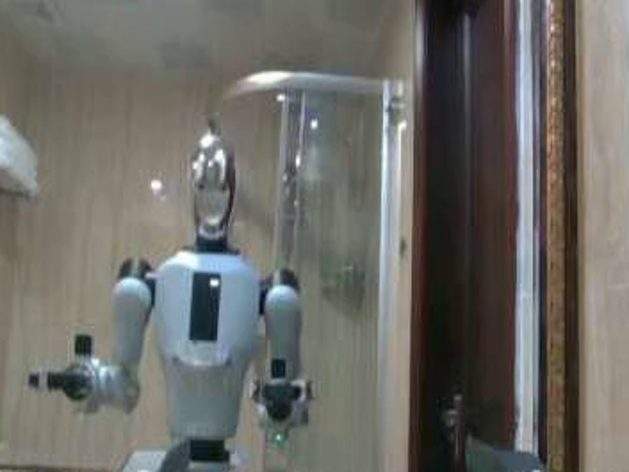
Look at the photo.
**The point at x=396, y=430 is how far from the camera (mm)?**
The depth is 1354mm.

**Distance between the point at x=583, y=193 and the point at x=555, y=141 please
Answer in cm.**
Around 7.3cm.

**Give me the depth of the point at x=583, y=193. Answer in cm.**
Around 89.0cm.

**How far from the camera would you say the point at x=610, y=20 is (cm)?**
The point at x=610, y=20 sits about 86.0cm away.

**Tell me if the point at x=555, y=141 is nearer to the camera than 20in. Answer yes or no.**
No.

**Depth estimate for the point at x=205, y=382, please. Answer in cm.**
About 116.0cm from the camera.

